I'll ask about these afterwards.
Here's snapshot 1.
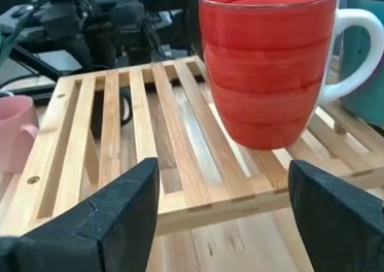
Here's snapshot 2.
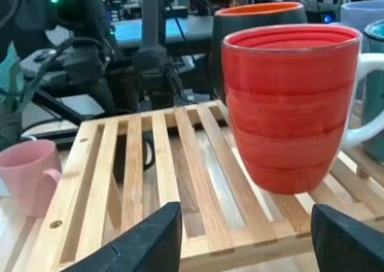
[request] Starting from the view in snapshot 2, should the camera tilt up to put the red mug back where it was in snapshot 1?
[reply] No
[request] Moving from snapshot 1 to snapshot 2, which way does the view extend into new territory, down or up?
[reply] Up
